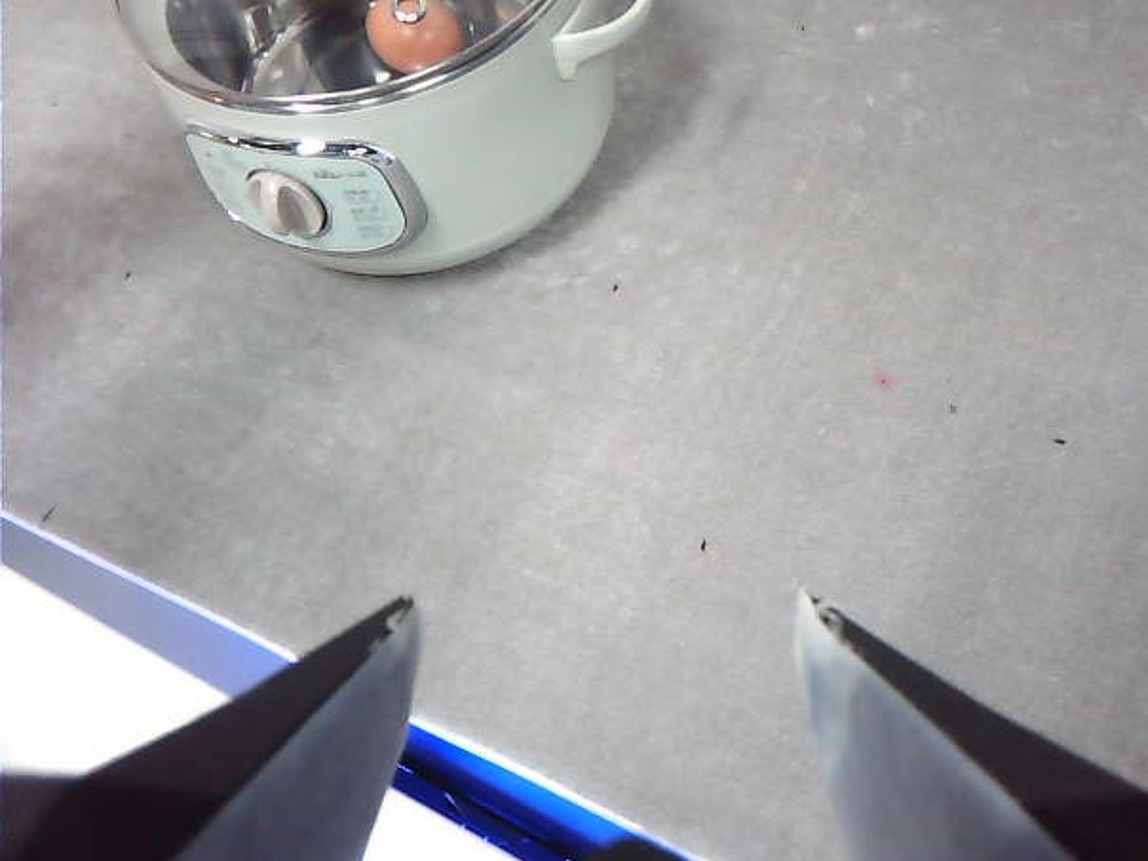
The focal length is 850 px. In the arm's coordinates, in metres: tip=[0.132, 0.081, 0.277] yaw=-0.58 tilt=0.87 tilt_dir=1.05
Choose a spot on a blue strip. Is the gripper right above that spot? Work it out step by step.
Blue strip: pixel (478, 780)
Where the gripper would land: (657, 809)
Gap right in the image ≈ -0.080 m
Gap up in the image ≈ 0.013 m
Image right, in the arm's axes = (cos(yaw), sin(yaw)) = (cos(-0.58), sin(-0.58)) = (0.836, -0.548)
Image up, in the arm's axes = (-sin(yaw), cos(yaw)) = (0.548, 0.836)
Move = gap right × image right + gap up × image up = -0.080 × (0.836, -0.548) + 0.013 × (0.548, 0.836) = (-0.060, 0.055) m
Target = tip + move = (0.132, 0.081) + (-0.060, 0.055) = (0.072, 0.136) m
Length of the move = √((-0.060)² + 0.055²) = 0.081 m
Lined up (within 0.02 m)? 0.081 ≥ 0.02, so no
